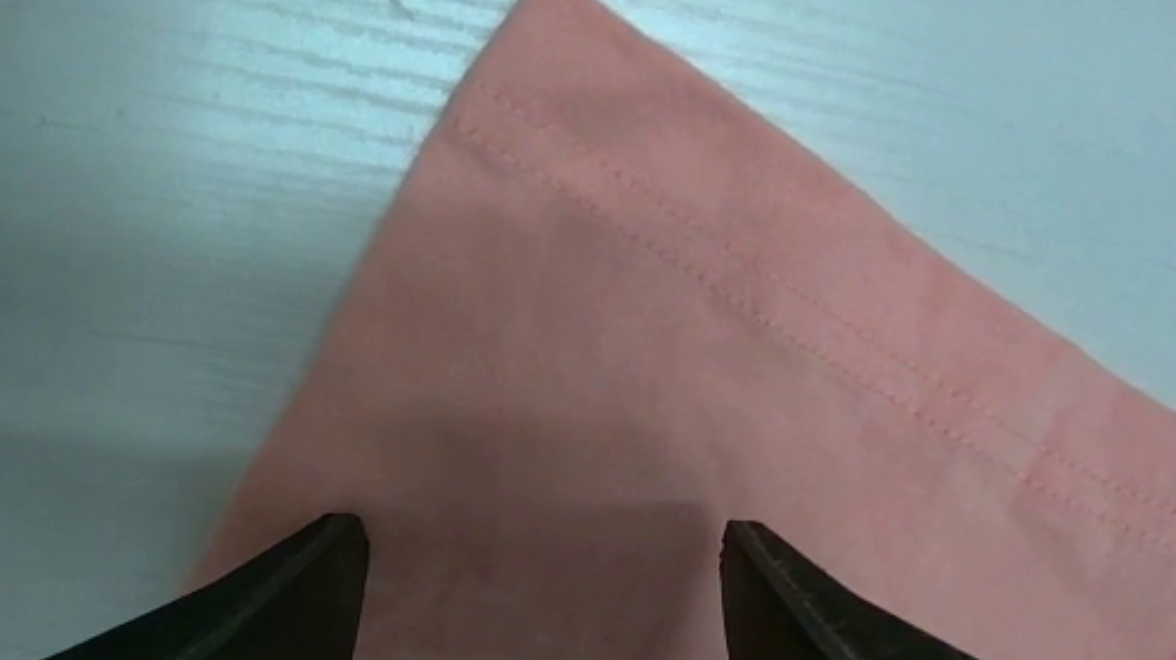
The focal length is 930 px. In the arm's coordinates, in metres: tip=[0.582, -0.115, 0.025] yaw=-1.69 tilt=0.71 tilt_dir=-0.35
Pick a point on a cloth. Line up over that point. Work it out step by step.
Cloth: at (628, 330)
Where the gripper would land: (530, 522)
Gap right in the image: about 0.016 m
Gap up in the image: about 0.032 m
Image right, in the arm's axes = (cos(yaw), sin(yaw)) = (cos(-1.69), sin(-1.69)) = (-0.119, -0.993)
Image up, in the arm's axes = (-sin(yaw), cos(yaw)) = (0.993, -0.119)
Move = gap right * image right + gap up * image up = 0.016 * (-0.119, -0.993) + 0.032 * (0.993, -0.119) = (0.030, -0.020) m
New position = tip + move = (0.582, -0.115) + (0.030, -0.020) = (0.612, -0.135) m
Distance to move = sqrt(0.030^2 + (-0.020)^2) = 0.036 m
Lined up before the move (within 0.02 m)? 0.036 >= 0.02, so no
